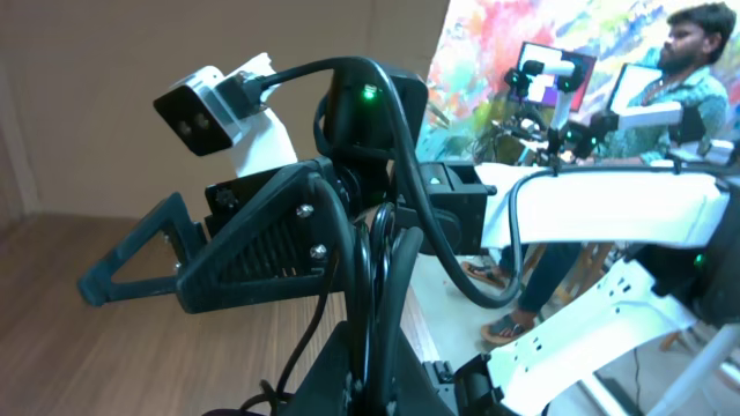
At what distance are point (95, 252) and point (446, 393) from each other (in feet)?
2.239

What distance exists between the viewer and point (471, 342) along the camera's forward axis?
179.5 centimetres

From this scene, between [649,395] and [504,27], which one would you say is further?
[504,27]

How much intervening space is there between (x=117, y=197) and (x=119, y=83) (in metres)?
0.240

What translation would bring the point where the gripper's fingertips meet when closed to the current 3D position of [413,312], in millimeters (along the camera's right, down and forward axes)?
(84, 168, 636)

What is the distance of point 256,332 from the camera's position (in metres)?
0.620

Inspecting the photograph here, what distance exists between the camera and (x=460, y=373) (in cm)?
45.9

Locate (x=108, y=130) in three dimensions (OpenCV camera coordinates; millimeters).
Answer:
(-511, -154, 722)

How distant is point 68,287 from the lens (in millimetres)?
622

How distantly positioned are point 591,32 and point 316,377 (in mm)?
2889

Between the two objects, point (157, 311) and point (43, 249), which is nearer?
point (157, 311)

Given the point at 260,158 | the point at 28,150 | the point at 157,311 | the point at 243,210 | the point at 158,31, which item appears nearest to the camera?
the point at 243,210

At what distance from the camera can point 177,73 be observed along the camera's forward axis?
69.5cm

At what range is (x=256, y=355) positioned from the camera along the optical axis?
0.582m

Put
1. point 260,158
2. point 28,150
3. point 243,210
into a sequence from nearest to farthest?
1. point 243,210
2. point 260,158
3. point 28,150

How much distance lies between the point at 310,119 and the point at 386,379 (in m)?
0.748

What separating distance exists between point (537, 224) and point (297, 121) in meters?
0.590

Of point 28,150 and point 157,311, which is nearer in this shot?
point 157,311

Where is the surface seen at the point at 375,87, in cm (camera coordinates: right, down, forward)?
(0.3, -7.8, 24.1)

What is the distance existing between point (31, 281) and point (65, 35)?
0.423 metres

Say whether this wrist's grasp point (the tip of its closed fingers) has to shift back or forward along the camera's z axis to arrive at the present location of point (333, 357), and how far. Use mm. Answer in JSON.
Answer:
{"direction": "back", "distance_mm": 22}

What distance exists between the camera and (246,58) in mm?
702

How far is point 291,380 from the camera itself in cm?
55.7

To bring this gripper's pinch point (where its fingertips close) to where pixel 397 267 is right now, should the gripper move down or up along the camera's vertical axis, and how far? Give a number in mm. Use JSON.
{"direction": "up", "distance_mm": 20}

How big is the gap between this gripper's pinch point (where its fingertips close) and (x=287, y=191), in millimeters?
91

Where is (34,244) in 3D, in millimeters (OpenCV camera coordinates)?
(-629, 66, 693)

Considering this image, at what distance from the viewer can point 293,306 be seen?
68.4cm
